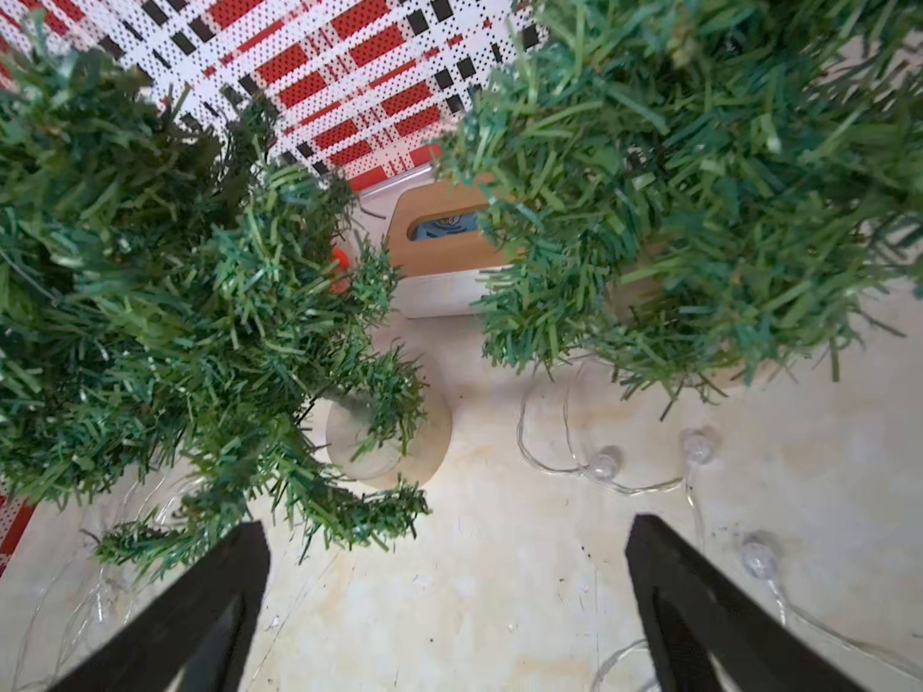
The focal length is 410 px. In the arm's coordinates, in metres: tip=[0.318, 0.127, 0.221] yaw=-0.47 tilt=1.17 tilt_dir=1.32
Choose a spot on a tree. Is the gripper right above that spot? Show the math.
Tree: at (165, 324)
Spot straight below the gripper: (602, 618)
Error right in the picture: about -0.089 m
Error up in the picture: about 0.066 m
Picture right, in the arm's axes = (cos(yaw), sin(yaw)) = (cos(-0.47), sin(-0.47)) = (0.892, -0.453)
Picture up, in the arm's axes = (-sin(yaw), cos(yaw)) = (0.453, 0.892)
Move = error right * picture right + error up * picture up = -0.089 * (0.892, -0.453) + 0.066 * (0.453, 0.892) = (-0.049, 0.099) m
New position = tip + move = (0.318, 0.127) + (-0.049, 0.099) = (0.269, 0.226) m
Distance to move = sqrt((-0.049)^2 + 0.099^2) = 0.110 m
Lined up (within 0.02 m)? 0.110 >= 0.02, so no
